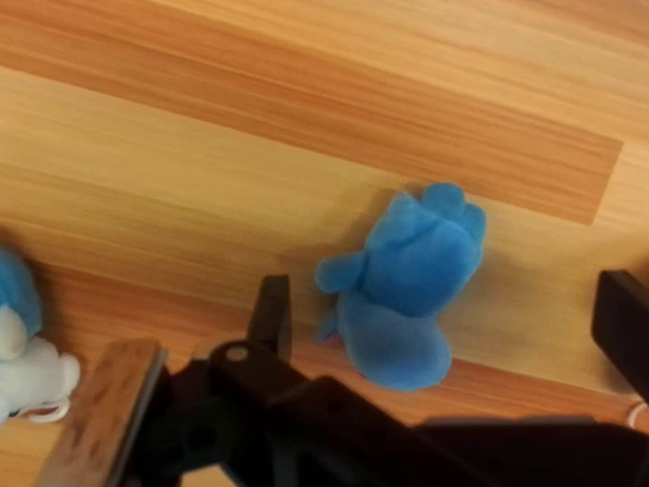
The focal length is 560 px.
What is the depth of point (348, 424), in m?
0.087
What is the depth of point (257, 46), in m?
0.180
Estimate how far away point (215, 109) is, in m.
0.185
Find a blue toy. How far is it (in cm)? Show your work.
Location: (396, 281)
Opposite edges: (366, 376), (418, 200)
Span in pixels = sqrt((418 - 366)^2 + (376 - 200)^2) = 184 px
Physical span ≈ 5.8 cm
Distance from the camera = focal length * physical span / span in pixels = 560 * 5.8 / 184 = 17.7 cm
